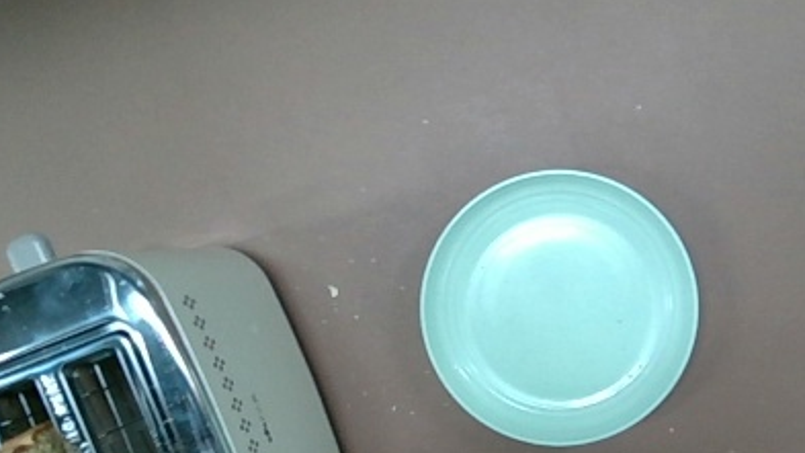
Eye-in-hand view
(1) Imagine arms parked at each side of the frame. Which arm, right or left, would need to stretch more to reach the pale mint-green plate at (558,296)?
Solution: left
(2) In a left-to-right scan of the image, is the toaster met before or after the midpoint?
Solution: before
